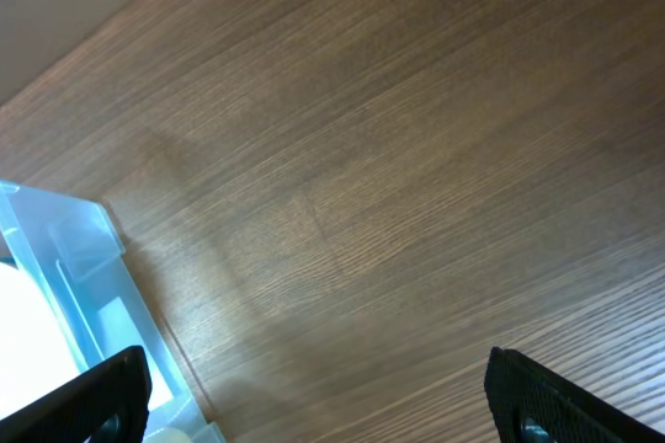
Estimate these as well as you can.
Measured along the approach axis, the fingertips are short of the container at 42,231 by 8.9 inches.
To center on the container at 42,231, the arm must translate left.
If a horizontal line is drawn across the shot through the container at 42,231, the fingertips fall below it.
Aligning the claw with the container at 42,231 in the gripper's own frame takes 9.5 inches to the left and 3.0 inches down.
